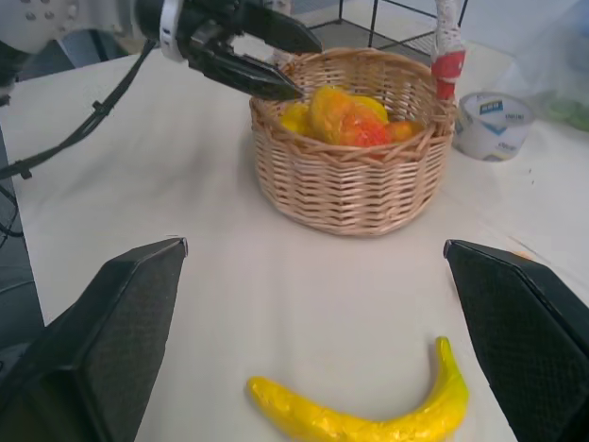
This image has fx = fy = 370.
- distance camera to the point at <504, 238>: 37.1 cm.
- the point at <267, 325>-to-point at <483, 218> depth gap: 9.0 cm.
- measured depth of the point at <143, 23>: 25.8 cm.
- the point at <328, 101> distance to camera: 35.2 cm.
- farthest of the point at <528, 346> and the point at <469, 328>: The point at <469, 328>.
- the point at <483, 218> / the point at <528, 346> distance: 35.9 cm.
